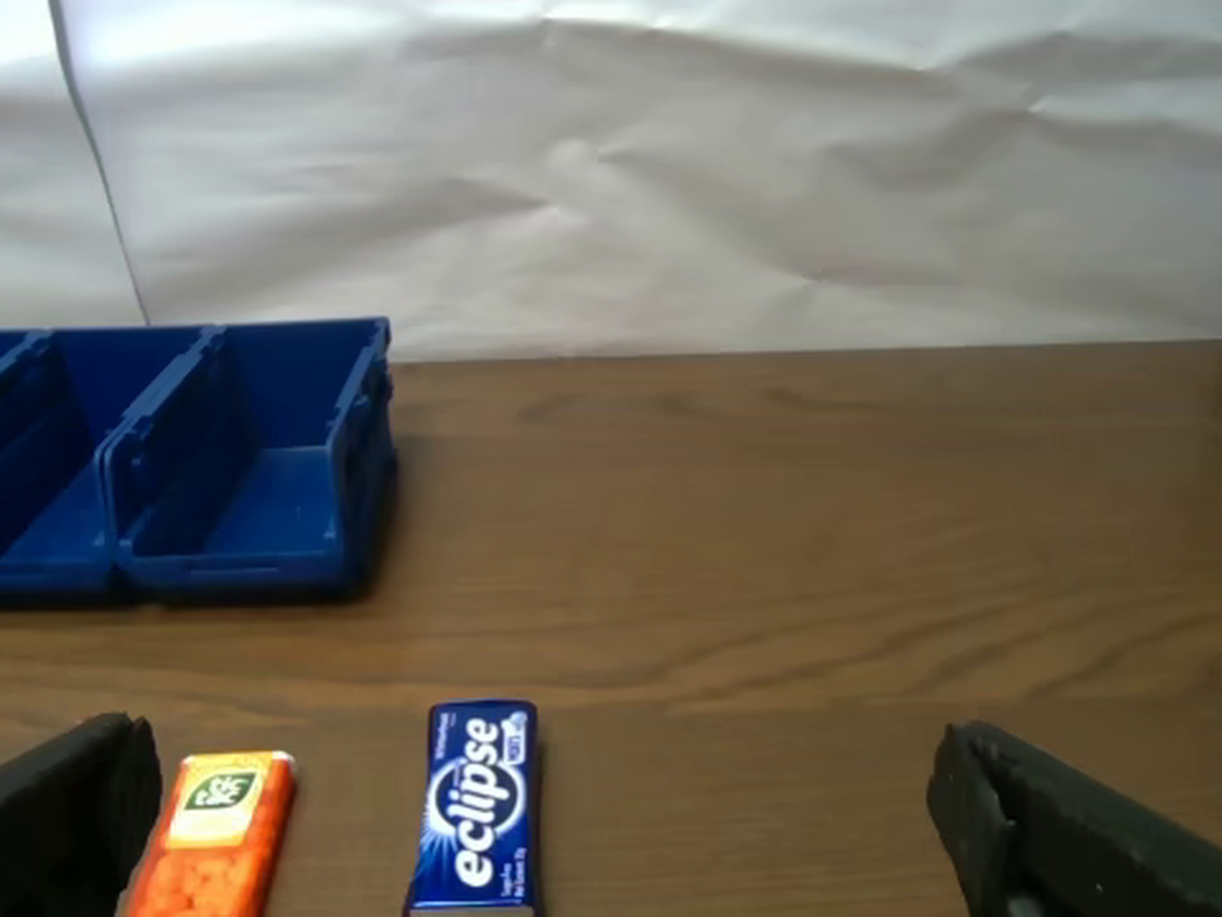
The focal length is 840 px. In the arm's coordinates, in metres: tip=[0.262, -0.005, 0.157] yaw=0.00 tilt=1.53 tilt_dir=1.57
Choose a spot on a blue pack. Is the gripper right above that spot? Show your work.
Blue pack: pixel (474, 854)
Spot straight below the gripper: below the picture
Offset right in the picture ≈ -0.029 m
Offset up in the picture ≈ 0.082 m
Picture right, in the arm's axes = (cos(yaw), sin(yaw)) = (cos(0.00), sin(0.00)) = (1.000, 0.000)
Picture up, in the arm's axes = (-sin(yaw), cos(yaw)) = (0.000, 1.000)
Move = offset right × picture right + offset up × picture up = -0.029 × (1.000, 0.000) + 0.082 × (0.000, 1.000) = (-0.029, 0.082) m
Target = tip + move = (0.262, -0.005) + (-0.029, 0.082) = (0.233, 0.077) m
Length of the move = √((-0.029)² + 0.082²) = 0.087 m
Lined up (within 0.02 m)? 0.087 ≥ 0.02, so no
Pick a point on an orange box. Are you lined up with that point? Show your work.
Orange box: pixel (215, 841)
Spot straight below the gripper: below the picture
Offset right in the picture ≈ -0.112 m
Offset up in the picture ≈ 0.090 m
Picture right, in the arm's axes = (cos(yaw), sin(yaw)) = (cos(0.00), sin(0.00)) = (1.000, 0.000)
Picture up, in the arm's axes = (-sin(yaw), cos(yaw)) = (0.000, 1.000)
Move = offset right × picture right + offset up × picture up = -0.112 × (1.000, 0.000) + 0.090 × (0.000, 1.000) = (-0.112, 0.090) m
Target = tip + move = (0.262, -0.005) + (-0.112, 0.090) = (0.150, 0.085) m
Length of the move = √((-0.112)² + 0.090²) = 0.144 m
Lined up (within 0.02 m)? 0.144 ≥ 0.02, so no
